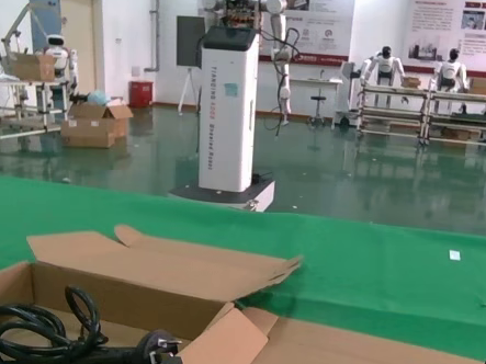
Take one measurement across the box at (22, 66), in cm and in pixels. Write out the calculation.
Actual size ≈ 55.1 cm
Opposite edges: (3, 65), (53, 68)
Size in pixels = √((53 − 3)² + (68 − 65)²) = 50 px
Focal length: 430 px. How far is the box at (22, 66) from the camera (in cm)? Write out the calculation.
Depth = focal length × actual size ÷ size in pixels = 430 × 55.1 ÷ 50 = 473.9 cm
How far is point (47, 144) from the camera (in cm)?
475.4
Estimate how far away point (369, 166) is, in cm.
459.4
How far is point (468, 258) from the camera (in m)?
0.69
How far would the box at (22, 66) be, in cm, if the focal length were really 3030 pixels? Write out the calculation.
Depth = focal length × actual size ÷ size in pixels = 3030 × 55.1 ÷ 50 = 3339.1 cm
